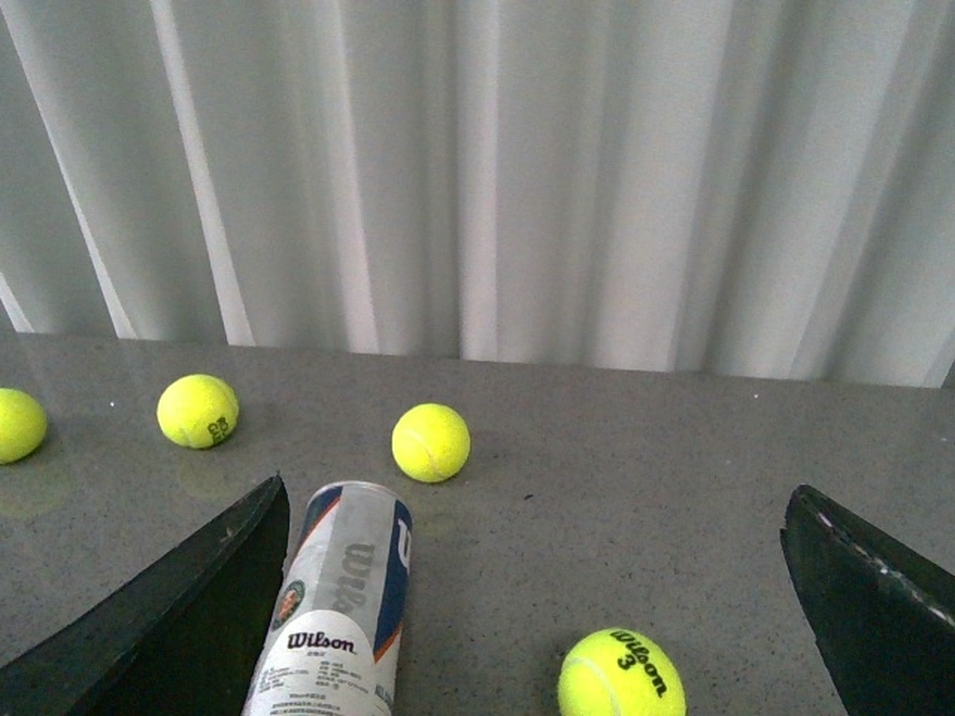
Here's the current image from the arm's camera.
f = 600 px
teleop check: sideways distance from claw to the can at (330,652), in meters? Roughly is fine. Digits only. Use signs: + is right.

-0.08

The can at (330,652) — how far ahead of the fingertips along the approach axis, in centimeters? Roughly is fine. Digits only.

11

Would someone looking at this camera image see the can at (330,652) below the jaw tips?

yes

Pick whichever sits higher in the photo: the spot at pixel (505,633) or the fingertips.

the fingertips

